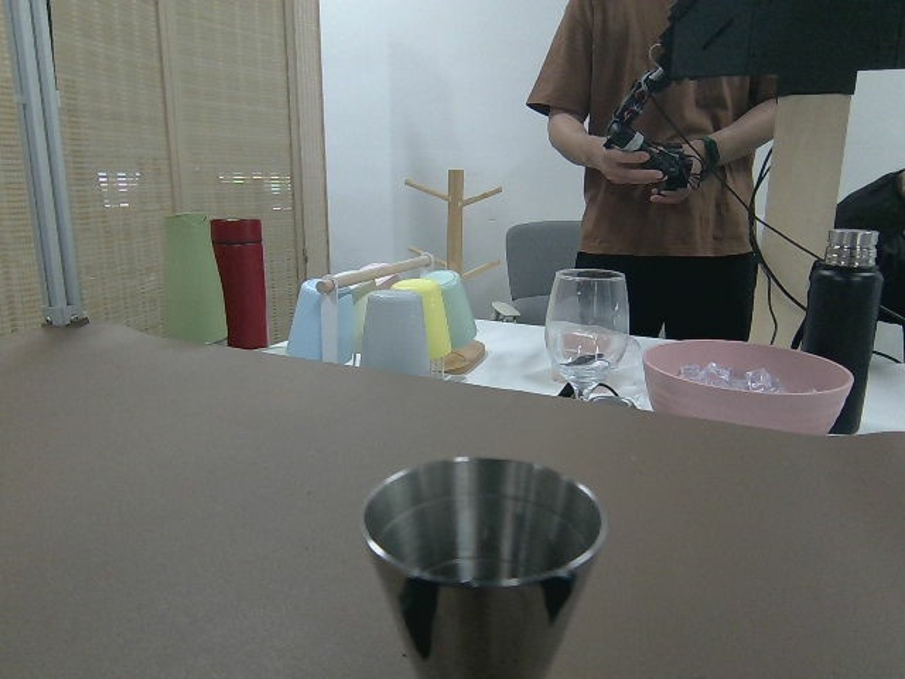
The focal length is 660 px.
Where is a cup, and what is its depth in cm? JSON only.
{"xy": [485, 545], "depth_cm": 15.2}
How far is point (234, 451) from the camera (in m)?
0.434
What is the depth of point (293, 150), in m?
1.902
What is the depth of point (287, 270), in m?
1.949
